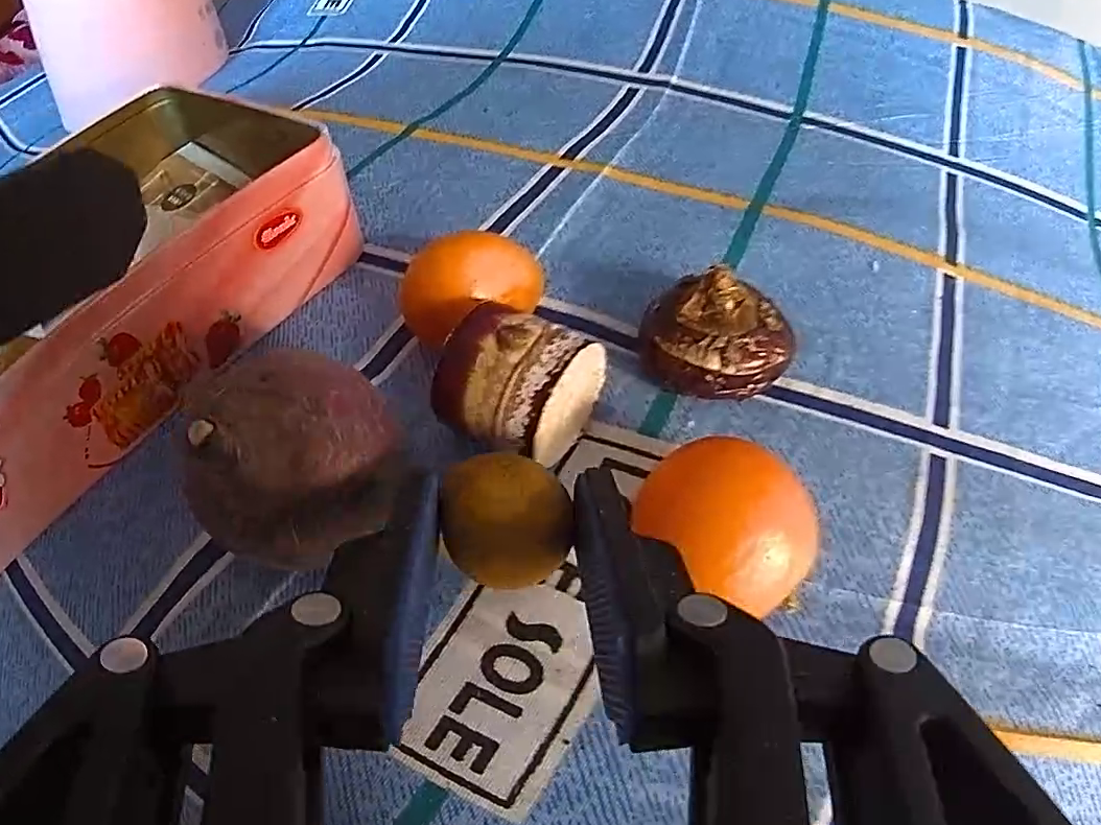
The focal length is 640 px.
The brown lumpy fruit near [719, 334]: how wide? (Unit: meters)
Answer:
Approximately 0.038 m.
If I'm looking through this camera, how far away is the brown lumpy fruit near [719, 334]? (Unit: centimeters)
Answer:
Approximately 15.5 cm.
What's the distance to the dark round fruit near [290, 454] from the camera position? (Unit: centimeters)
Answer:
Approximately 11.8 cm.
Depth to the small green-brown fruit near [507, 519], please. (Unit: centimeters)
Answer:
Approximately 10.8 cm.
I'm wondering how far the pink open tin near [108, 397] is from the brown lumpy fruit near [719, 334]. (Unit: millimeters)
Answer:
Approximately 167 mm.
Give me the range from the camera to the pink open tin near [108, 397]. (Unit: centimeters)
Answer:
Approximately 15.7 cm.
